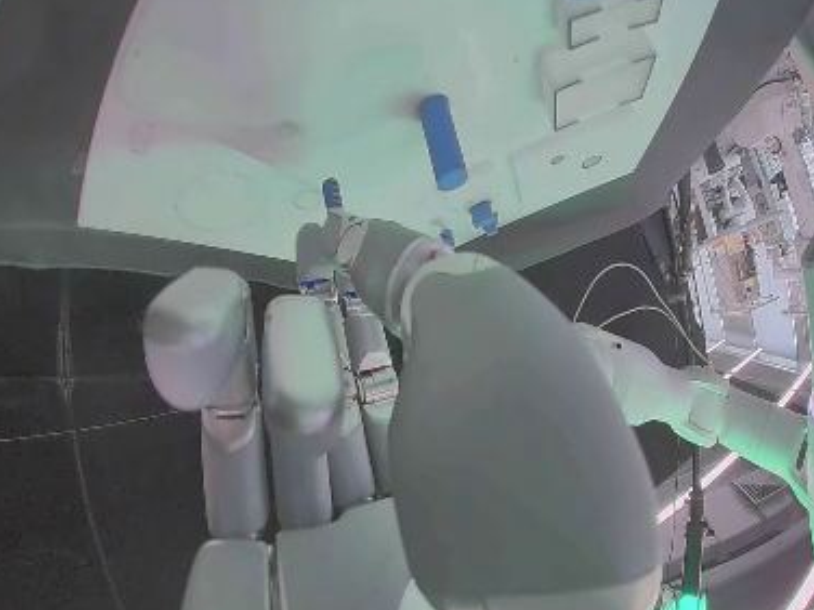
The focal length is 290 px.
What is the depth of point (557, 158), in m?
0.229
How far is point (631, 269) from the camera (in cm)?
66.2
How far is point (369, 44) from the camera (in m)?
0.103
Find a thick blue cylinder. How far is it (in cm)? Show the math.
Position in the image: (438, 128)
Opposite edges: (431, 96), (454, 188)
Size in the image = sqrt((454 - 431)**2 + (188 - 96)**2) = 95 px
Actual size ~ 4.4 cm
Depth = focal length * actual size / size in the image = 290 * 4.4 / 95 = 13.4 cm
